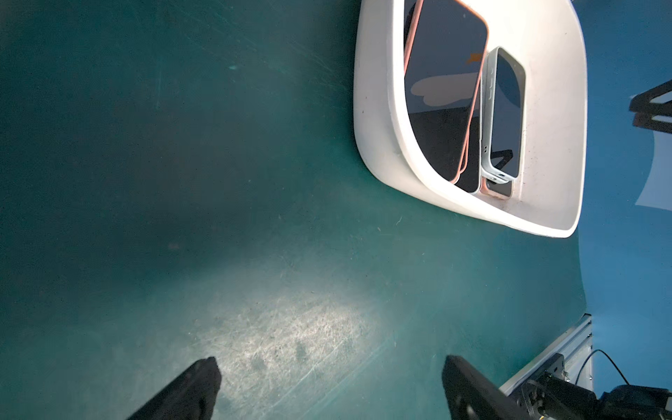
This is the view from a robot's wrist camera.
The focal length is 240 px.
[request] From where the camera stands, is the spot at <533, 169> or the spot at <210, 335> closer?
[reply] spot at <210, 335>
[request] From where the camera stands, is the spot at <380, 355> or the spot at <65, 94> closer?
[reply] spot at <65, 94>
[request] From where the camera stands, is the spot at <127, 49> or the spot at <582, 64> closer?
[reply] spot at <127, 49>
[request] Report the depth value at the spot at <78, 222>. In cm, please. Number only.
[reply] 13.0
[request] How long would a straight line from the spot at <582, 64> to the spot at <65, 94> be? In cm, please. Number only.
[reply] 53.4
